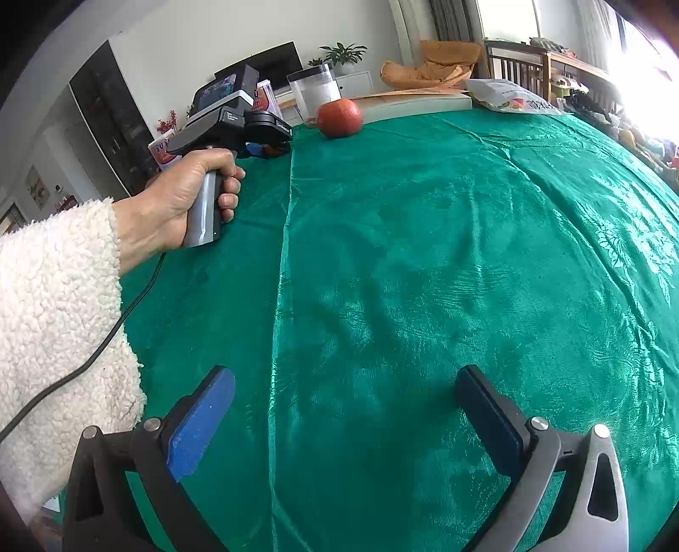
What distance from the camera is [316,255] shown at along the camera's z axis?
184mm

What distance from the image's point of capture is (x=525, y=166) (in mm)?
199

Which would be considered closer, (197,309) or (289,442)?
(289,442)

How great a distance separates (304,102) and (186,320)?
412 millimetres

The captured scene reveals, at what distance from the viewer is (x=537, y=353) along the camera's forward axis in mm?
103

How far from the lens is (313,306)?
0.157 m

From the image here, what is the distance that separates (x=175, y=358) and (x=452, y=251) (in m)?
0.208

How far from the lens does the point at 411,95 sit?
0.334 metres

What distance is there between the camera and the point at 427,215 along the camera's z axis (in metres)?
0.183

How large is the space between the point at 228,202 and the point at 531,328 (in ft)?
0.855

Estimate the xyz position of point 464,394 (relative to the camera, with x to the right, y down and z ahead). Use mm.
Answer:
(51, 43, 96)

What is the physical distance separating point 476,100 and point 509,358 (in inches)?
18.37

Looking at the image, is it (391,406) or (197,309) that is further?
(197,309)

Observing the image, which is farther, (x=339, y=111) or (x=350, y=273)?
(x=339, y=111)

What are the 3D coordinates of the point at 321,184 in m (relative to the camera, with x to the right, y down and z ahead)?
(-0.023, -0.111, 0.250)

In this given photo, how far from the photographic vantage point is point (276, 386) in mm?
130

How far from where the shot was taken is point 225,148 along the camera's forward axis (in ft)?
0.663
